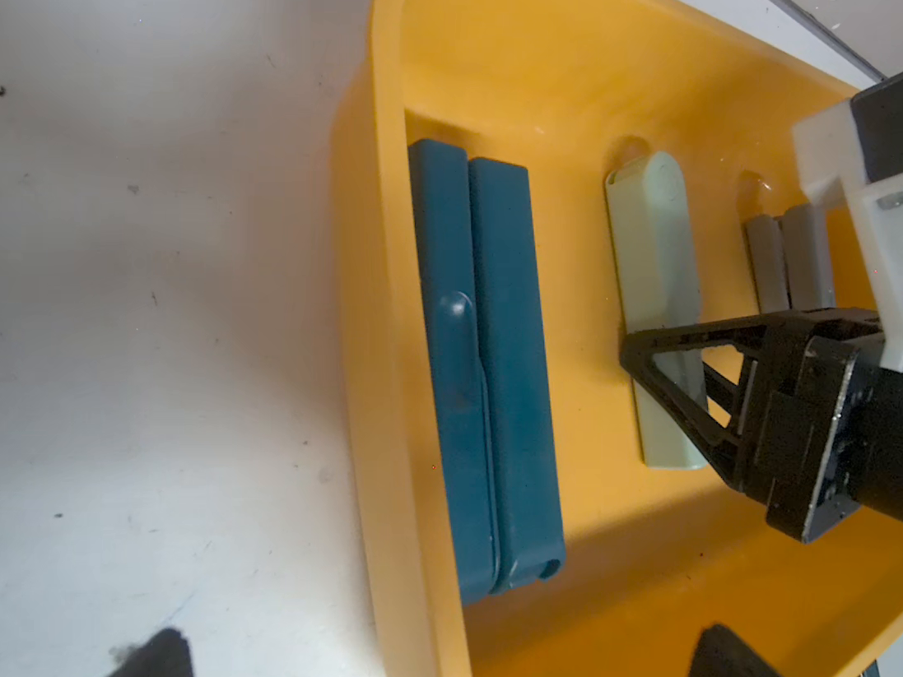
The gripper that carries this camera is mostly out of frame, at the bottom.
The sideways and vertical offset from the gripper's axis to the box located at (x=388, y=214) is 1.2cm to the left and 5.4cm up.
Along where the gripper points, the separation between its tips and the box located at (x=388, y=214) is 6.3cm.
